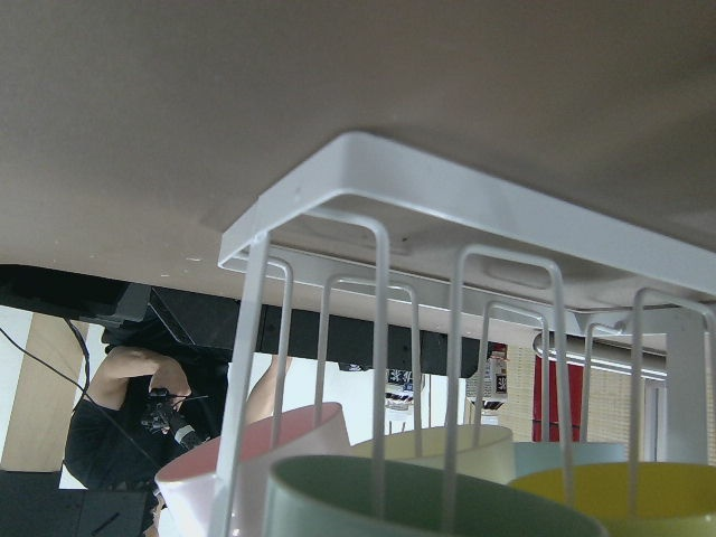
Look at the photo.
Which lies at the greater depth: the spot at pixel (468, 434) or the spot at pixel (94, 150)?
spot at pixel (468, 434)
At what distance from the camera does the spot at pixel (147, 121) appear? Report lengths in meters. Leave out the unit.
0.123
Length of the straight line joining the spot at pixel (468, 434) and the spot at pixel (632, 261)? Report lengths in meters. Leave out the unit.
0.118
